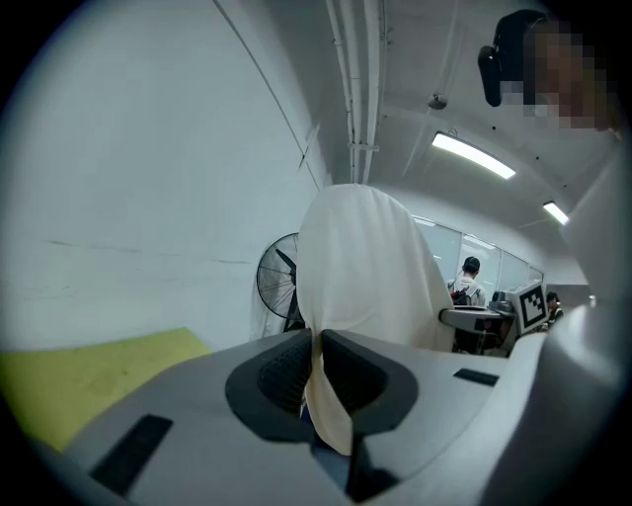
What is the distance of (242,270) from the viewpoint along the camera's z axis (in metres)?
0.97

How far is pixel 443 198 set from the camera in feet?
6.98

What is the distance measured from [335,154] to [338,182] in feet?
1.73

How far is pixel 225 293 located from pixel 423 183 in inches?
131.15

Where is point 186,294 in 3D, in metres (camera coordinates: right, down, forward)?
(-0.621, 0.192, 0.580)

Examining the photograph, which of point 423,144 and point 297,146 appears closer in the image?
point 297,146

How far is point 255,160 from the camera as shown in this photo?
79.5cm

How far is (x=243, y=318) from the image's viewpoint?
107.4cm

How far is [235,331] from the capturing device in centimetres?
100.1

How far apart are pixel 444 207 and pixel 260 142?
3028 mm

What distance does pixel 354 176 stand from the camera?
2.35 m

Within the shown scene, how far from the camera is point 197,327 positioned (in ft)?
2.16

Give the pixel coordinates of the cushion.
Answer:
[362,266]

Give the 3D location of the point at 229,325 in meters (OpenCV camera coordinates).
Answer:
(-0.605, 0.511, 0.927)

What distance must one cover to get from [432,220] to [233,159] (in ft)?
9.56

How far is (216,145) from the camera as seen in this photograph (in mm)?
530

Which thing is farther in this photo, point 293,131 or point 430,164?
point 430,164

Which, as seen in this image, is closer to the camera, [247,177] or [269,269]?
[247,177]
